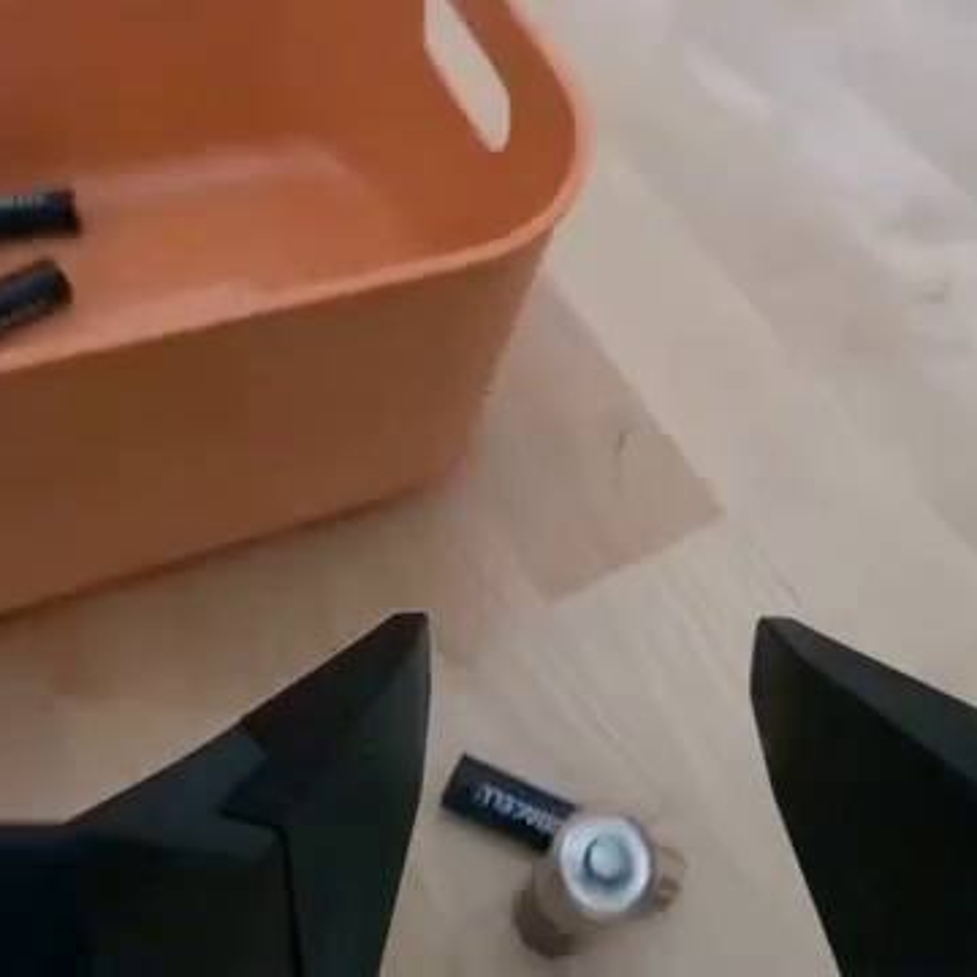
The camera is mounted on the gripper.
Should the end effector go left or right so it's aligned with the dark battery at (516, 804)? Left
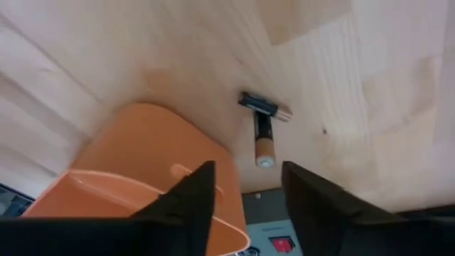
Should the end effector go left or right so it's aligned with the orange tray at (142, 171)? Left
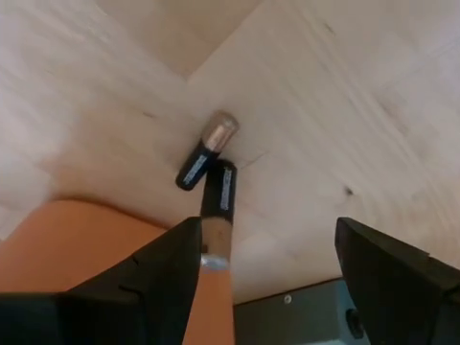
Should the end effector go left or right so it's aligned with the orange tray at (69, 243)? Left
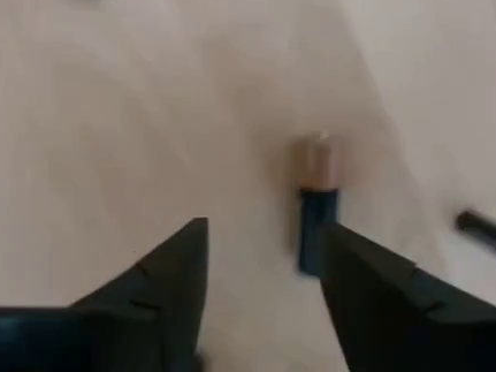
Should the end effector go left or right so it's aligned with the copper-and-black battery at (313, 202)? Right
